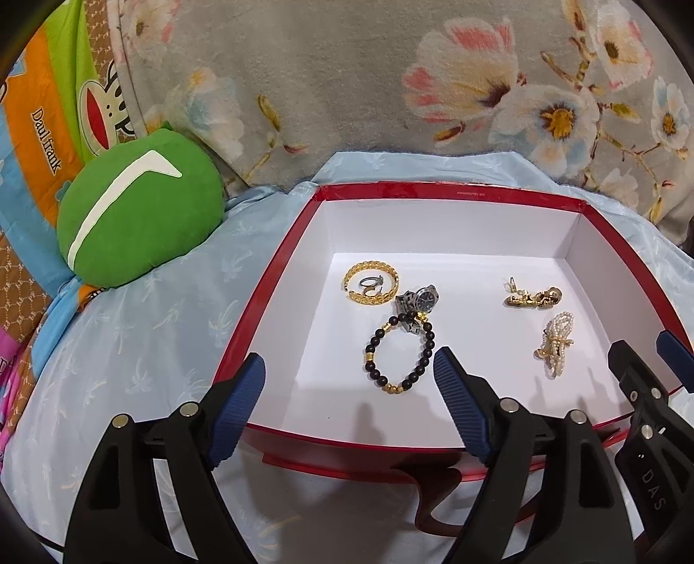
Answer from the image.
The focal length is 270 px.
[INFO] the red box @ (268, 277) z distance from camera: 16.7 centimetres
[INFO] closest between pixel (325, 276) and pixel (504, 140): pixel (325, 276)
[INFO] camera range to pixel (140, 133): 37.5 centimetres
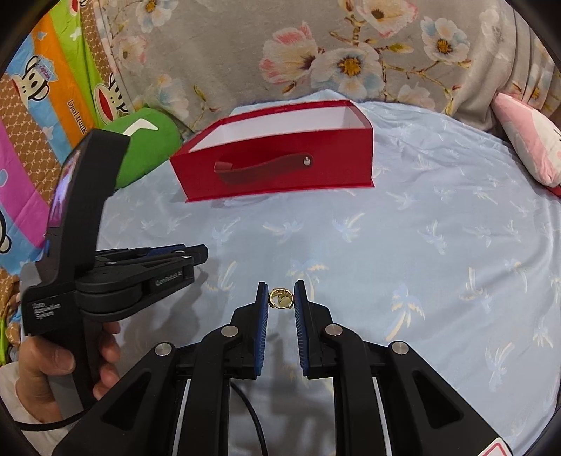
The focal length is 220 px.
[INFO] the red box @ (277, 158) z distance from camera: 29.5 centimetres
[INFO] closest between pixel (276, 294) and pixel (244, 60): pixel (276, 294)
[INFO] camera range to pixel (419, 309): 15.7 centimetres
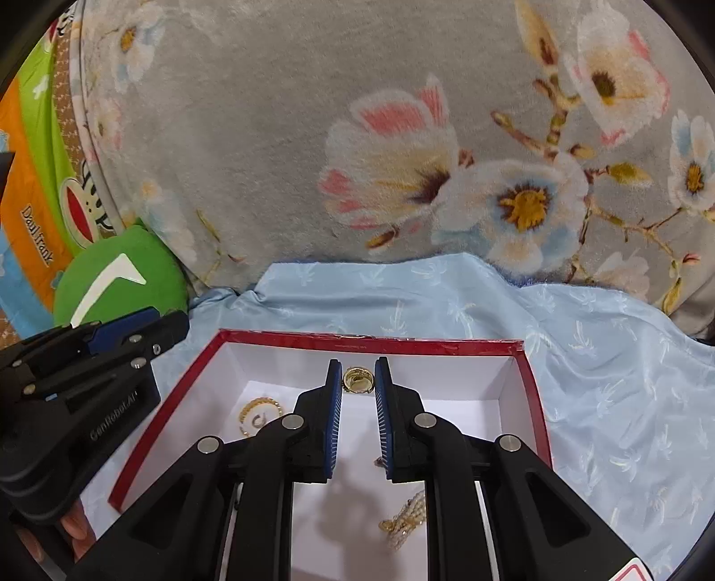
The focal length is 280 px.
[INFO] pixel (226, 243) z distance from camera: 43.1 centimetres
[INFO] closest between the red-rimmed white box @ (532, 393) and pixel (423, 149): the red-rimmed white box @ (532, 393)
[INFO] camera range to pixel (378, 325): 35.2 centimetres
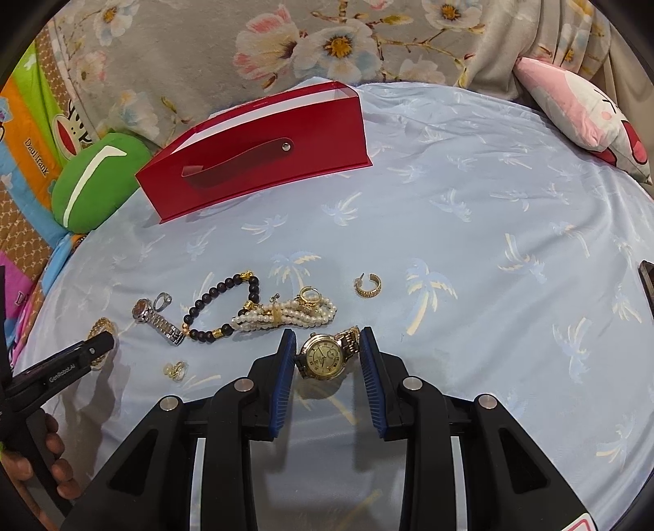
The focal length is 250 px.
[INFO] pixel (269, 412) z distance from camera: 6.8 centimetres
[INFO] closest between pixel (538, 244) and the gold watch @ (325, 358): the gold watch @ (325, 358)
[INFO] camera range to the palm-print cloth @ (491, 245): 17.3 centimetres
